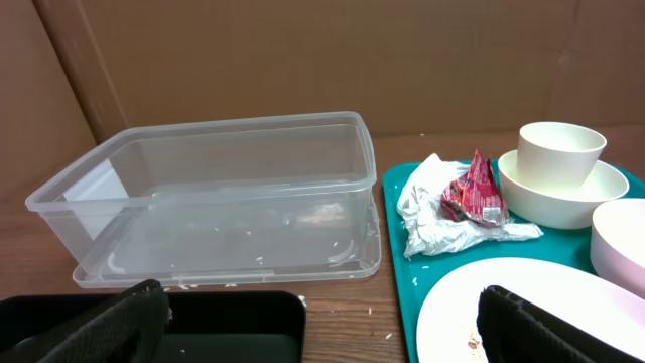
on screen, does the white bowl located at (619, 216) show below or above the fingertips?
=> Above.
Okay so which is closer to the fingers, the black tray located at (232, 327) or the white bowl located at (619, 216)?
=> The black tray.
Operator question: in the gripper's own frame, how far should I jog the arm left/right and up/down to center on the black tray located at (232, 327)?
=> Left by 7.6 centimeters and down by 15.6 centimeters.
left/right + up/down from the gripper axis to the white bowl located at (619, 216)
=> Right by 26.5 centimeters and down by 8.2 centimeters.
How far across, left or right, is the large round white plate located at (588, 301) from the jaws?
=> Right by 21.2 centimeters.
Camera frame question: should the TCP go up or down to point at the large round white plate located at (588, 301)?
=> Down.
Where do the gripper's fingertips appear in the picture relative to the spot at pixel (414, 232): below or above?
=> Below.
